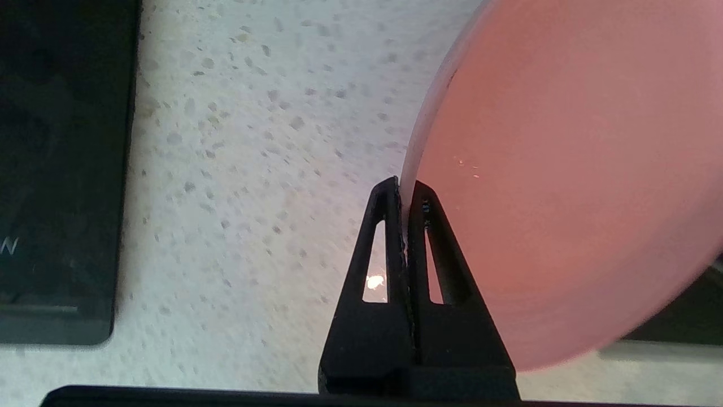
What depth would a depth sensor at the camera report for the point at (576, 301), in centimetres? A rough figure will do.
21 cm
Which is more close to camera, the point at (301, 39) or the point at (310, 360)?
The point at (301, 39)
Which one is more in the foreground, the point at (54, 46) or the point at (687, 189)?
The point at (54, 46)
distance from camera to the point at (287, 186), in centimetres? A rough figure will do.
14 cm
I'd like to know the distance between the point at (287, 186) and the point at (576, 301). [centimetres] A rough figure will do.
18 cm
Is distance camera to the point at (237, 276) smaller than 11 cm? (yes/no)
No
